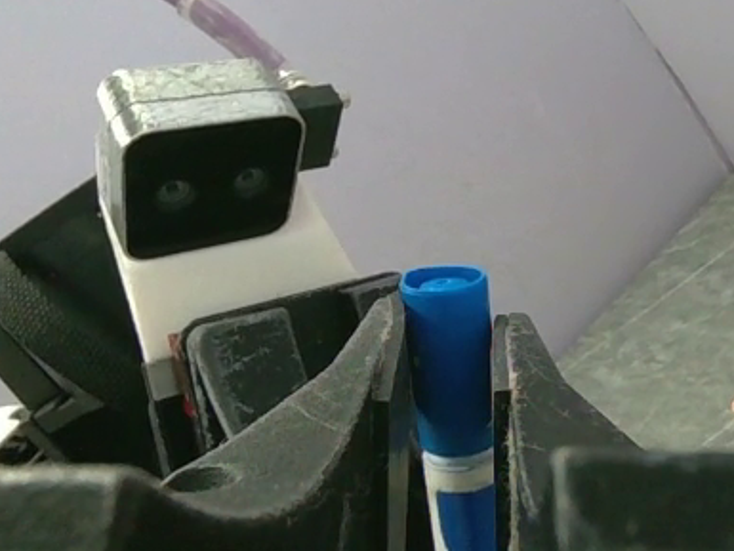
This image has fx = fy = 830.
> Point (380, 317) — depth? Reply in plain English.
From the viewpoint of this photo, point (380, 317) is 0.140 m away.
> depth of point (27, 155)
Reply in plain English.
The distance from the camera to point (27, 155) comes out to 0.725 m.
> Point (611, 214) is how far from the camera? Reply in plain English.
Point (611, 214) has a depth from the camera of 0.882 m.
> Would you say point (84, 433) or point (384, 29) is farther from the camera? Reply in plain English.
Seen from the camera, of point (84, 433) and point (384, 29) the further one is point (384, 29).
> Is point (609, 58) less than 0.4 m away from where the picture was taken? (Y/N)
N.
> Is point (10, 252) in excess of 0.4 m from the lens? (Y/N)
N.
